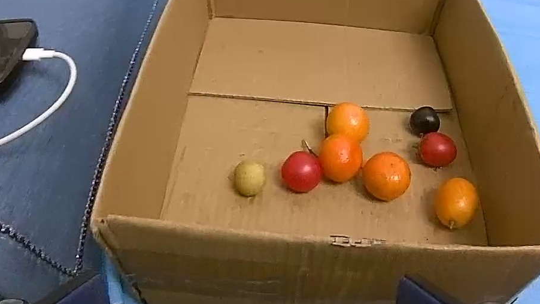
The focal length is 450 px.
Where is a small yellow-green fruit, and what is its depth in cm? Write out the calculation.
Pixel: (248, 177)
Endpoints: (249, 160), (249, 197)
Size in the image = 197 − 160 = 37 px
True size ≈ 3.0 cm
Distance = focal length × true size / size in the image = 450 × 3.0 / 37 = 36.5 cm
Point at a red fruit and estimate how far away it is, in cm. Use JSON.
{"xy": [302, 171], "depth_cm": 34.8}
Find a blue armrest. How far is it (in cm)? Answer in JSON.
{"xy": [15, 103], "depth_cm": 27.0}
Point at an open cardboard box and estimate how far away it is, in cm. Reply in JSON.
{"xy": [315, 265], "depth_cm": 24.4}
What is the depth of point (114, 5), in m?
0.405
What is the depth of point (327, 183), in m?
0.368
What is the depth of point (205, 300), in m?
0.295
